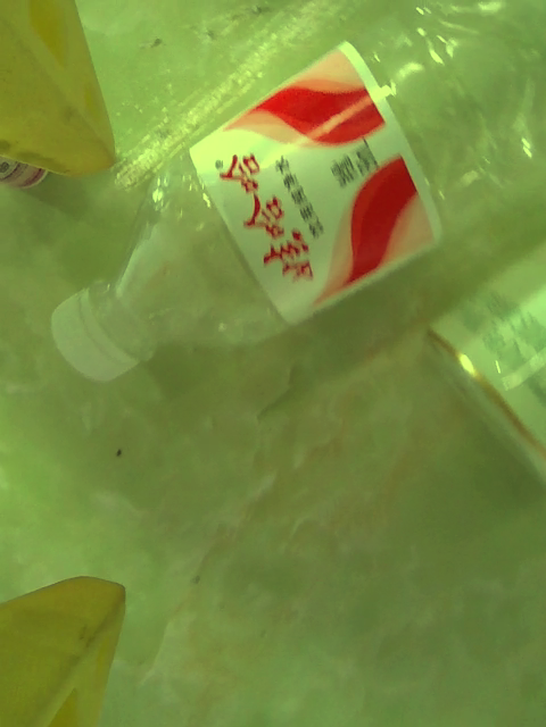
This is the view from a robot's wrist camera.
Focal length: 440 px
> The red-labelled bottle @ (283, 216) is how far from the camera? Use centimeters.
11.2
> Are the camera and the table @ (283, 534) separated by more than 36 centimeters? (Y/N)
N.
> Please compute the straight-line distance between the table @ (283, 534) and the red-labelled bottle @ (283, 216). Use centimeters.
14.4
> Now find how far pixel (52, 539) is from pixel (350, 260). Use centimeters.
20.0
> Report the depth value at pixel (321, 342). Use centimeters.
18.1
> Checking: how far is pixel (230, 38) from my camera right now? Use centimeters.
16.1
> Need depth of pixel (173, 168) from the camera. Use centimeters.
12.0
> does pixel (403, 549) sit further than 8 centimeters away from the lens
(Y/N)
Y.
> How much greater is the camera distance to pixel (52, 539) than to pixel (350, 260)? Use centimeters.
10.1
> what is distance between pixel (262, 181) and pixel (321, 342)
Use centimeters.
8.2
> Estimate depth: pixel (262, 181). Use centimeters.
11.1
